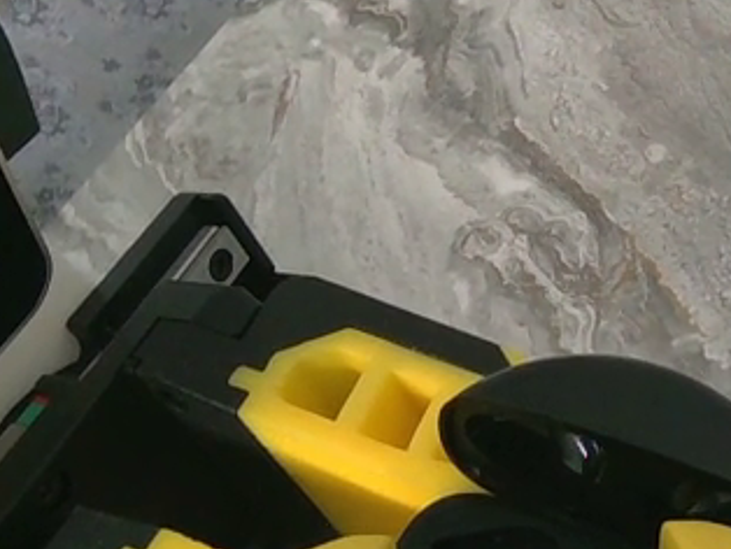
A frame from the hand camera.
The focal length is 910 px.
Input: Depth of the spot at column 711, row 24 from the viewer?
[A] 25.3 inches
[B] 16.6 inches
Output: B
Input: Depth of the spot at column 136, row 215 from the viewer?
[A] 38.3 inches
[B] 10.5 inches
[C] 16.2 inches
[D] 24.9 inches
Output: D
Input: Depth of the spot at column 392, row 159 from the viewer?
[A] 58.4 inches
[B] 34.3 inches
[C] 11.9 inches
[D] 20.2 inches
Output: D
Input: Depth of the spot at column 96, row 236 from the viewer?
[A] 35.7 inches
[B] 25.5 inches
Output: B
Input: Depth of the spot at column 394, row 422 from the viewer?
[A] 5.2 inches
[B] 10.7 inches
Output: A
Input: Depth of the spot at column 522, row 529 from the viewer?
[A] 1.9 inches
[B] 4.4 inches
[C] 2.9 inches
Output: B
